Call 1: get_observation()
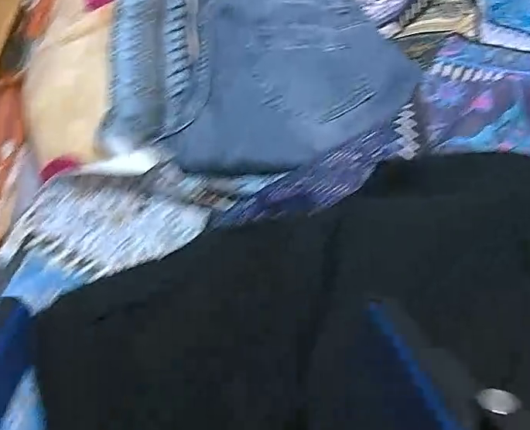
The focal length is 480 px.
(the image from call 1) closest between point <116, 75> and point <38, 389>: point <38, 389>
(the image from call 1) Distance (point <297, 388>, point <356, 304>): 5.1 centimeters
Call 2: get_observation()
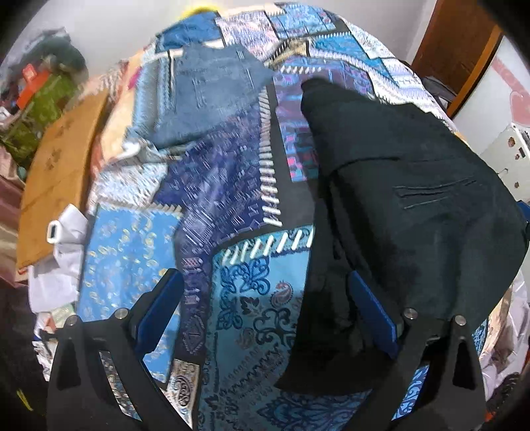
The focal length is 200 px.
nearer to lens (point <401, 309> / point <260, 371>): point <401, 309>
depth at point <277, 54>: 35.1 centimeters
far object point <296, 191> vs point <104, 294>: point <104, 294>
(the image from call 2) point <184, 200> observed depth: 22.4 centimeters
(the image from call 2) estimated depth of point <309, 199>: 14.9 centimeters
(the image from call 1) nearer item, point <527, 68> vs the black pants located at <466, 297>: the black pants located at <466, 297>
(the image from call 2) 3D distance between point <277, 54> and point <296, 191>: 38.9 centimeters
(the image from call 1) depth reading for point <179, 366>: 21.8 centimeters
